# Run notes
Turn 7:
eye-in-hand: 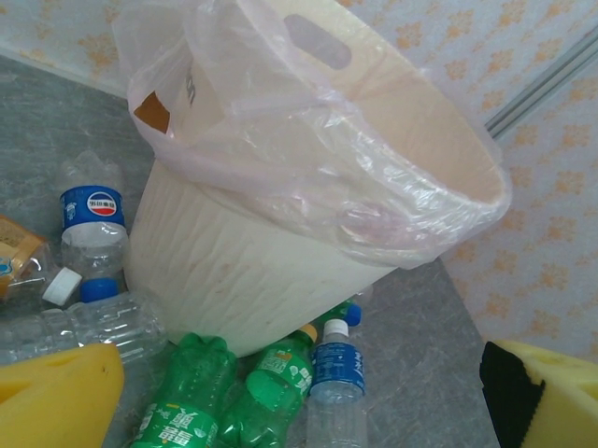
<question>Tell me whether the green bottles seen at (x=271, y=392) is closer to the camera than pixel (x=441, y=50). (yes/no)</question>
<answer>Yes.</answer>
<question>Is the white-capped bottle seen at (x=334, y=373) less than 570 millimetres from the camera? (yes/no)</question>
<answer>Yes.</answer>
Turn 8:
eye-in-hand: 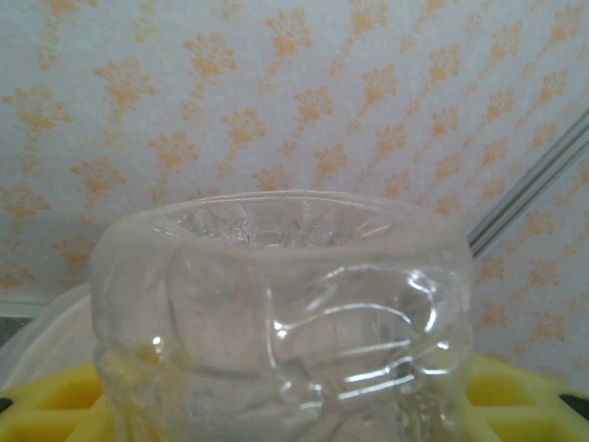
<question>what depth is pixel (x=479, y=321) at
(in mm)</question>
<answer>737 millimetres from the camera.</answer>
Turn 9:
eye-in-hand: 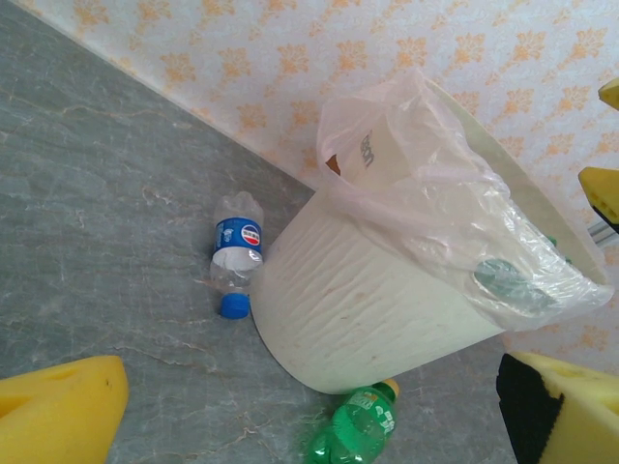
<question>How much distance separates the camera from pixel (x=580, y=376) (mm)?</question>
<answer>Depth: 75 millimetres.</answer>
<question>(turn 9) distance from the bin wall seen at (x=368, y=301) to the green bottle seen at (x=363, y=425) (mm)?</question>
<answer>Estimated: 143 millimetres.</answer>
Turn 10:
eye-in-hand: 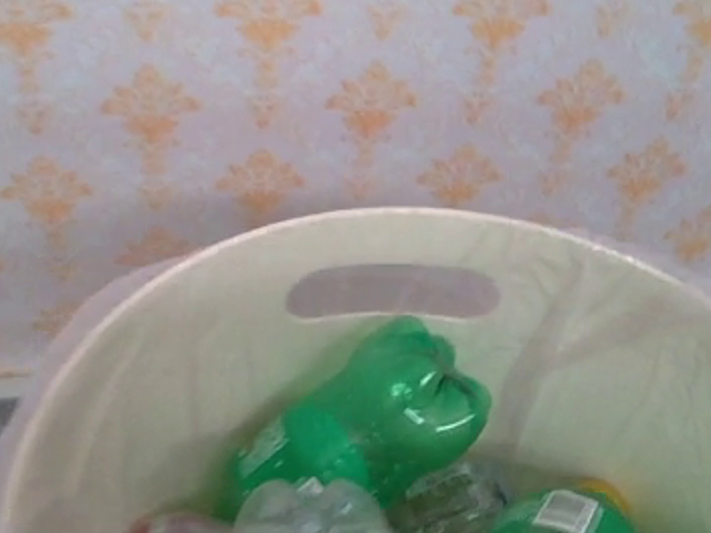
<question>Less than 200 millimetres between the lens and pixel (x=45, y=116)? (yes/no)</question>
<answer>No.</answer>
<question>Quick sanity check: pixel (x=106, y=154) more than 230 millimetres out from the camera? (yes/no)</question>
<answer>Yes.</answer>
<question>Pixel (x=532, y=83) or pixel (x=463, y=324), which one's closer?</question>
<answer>Pixel (x=463, y=324) sits closer.</answer>
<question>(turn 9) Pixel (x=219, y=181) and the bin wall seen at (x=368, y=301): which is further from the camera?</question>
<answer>Pixel (x=219, y=181), by depth.</answer>
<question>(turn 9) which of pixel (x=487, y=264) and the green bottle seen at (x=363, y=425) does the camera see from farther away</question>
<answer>The green bottle seen at (x=363, y=425), it's more distant.</answer>
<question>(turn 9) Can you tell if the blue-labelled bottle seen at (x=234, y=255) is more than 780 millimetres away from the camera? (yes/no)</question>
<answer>No.</answer>
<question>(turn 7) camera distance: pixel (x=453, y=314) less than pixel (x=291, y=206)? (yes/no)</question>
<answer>No.</answer>
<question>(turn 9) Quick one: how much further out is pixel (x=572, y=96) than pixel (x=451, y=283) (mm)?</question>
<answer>366 millimetres more distance.</answer>
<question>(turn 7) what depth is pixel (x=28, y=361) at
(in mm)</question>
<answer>Approximately 81 millimetres.</answer>
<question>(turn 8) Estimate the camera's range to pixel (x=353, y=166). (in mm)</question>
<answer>Somewhere near 554 millimetres.</answer>
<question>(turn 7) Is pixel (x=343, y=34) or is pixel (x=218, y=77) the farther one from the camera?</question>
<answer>Pixel (x=343, y=34), I'd say.</answer>
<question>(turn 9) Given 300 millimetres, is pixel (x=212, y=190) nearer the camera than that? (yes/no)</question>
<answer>No.</answer>
